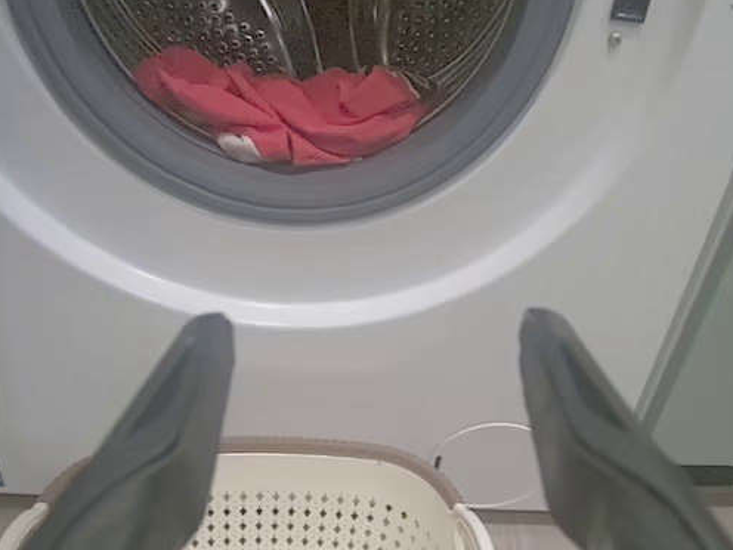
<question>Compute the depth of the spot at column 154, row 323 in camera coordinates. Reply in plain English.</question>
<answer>That's 56.0 centimeters.</answer>
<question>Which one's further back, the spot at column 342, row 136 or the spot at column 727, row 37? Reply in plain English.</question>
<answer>The spot at column 342, row 136 is the farther one.</answer>
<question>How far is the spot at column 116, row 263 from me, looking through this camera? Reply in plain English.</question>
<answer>54.5 centimeters or so.</answer>
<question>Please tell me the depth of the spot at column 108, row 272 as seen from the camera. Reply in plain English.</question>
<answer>54.1 centimeters from the camera.</answer>
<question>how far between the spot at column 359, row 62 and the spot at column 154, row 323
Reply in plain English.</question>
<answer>I get 25.0 centimeters.</answer>
